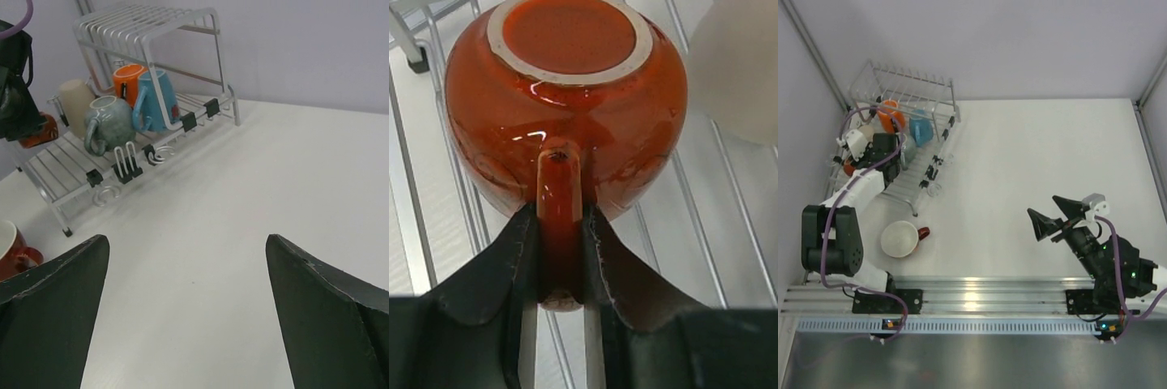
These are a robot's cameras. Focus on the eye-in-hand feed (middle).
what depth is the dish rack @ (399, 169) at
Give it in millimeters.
165 millimeters
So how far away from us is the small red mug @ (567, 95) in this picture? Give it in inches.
5.2 inches
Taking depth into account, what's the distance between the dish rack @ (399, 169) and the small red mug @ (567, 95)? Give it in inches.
2.8 inches
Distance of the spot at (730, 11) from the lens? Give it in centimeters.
17.6 centimeters
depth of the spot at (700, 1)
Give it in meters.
0.280 meters
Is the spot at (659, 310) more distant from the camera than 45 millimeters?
yes
